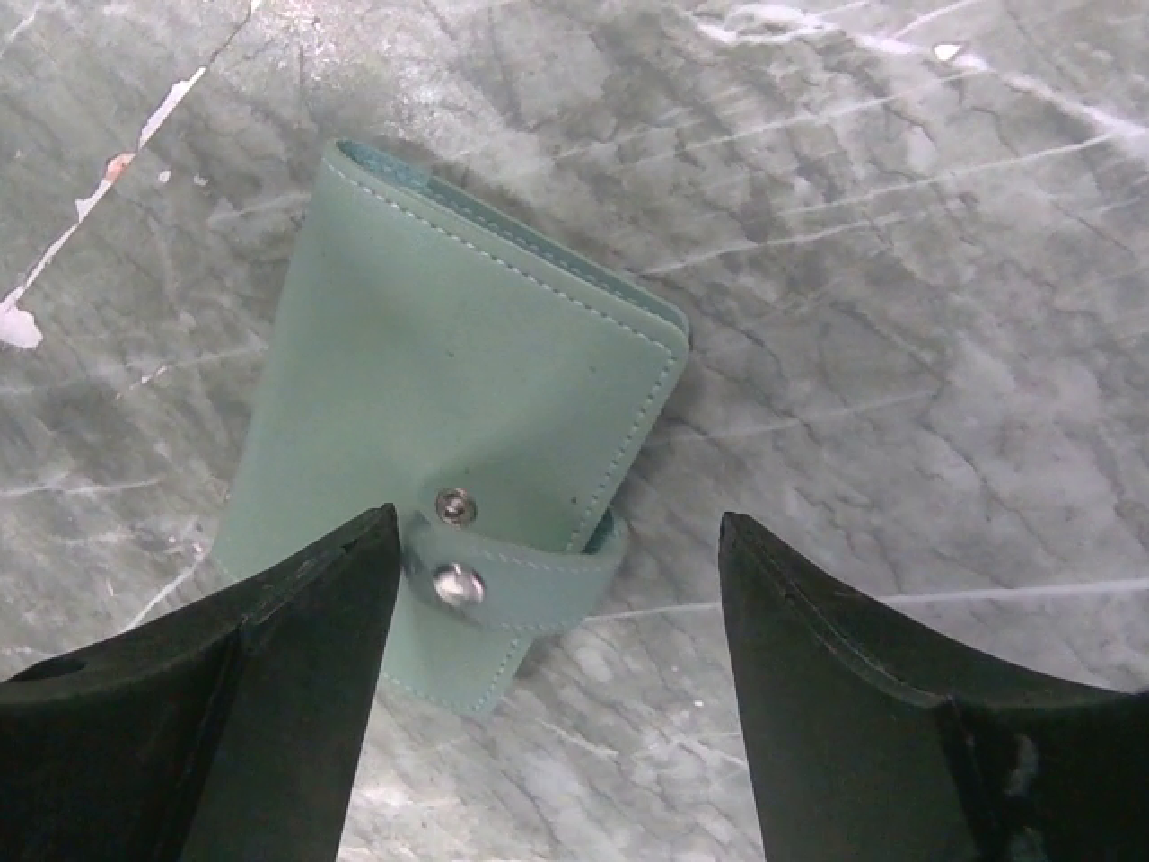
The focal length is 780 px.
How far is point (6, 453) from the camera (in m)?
0.212
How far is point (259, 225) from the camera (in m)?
0.165
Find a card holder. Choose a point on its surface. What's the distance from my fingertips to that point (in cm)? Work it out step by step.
Where the fingertips would meet: pixel (554, 525), depth: about 14.9 cm
Card holder: pixel (473, 367), depth: about 14.3 cm
Ahead = object depth - fingertip depth = 14.3 - 14.9 = -0.6 cm
Right of the fingertips: about -1.5 cm
Down from the fingertips: about -3.0 cm
Total distance = sqrt(ahead^2 + right^2 + down^2) = sqrt((-0.6)^2 + (-1.5)^2 + (-3.0)^2) = 3.4 cm
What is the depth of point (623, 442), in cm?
14.3
